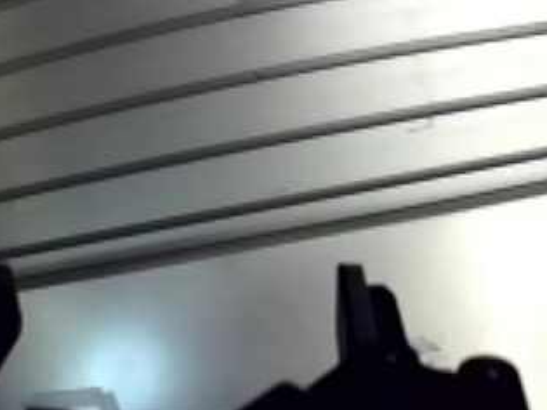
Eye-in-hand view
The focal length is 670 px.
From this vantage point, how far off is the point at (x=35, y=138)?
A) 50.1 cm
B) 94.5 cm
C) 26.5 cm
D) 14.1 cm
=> A) 50.1 cm
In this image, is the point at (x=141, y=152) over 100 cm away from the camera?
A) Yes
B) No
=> B) No
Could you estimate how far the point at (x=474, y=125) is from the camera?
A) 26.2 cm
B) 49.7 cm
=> B) 49.7 cm
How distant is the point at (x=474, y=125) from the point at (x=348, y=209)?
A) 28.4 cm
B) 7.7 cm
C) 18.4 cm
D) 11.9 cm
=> D) 11.9 cm
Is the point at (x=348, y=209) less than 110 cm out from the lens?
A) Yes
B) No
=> A) Yes
